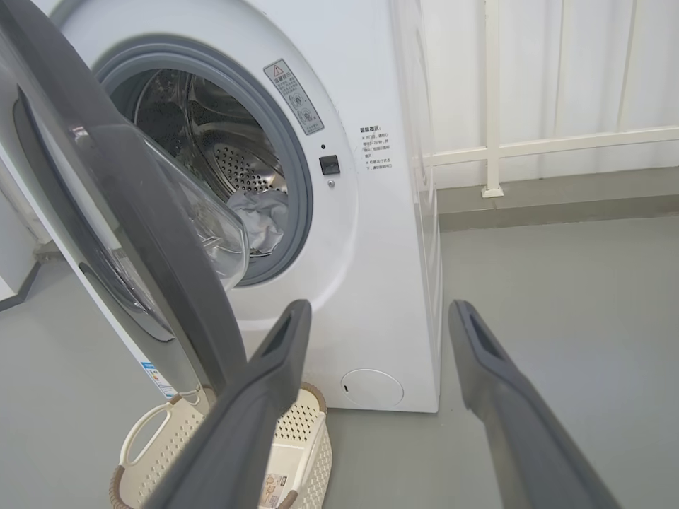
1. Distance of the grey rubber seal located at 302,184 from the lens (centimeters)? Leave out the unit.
41.8
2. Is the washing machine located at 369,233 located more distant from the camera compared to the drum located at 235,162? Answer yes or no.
No.
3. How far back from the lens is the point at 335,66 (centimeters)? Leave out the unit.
32.7
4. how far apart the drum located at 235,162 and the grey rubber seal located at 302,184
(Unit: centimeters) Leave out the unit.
39.9
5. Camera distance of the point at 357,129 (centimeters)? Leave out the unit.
35.1
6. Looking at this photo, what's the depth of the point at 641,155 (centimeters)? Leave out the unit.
100.5
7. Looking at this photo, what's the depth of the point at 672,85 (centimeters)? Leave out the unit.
86.9
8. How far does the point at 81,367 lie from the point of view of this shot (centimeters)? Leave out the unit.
93.6
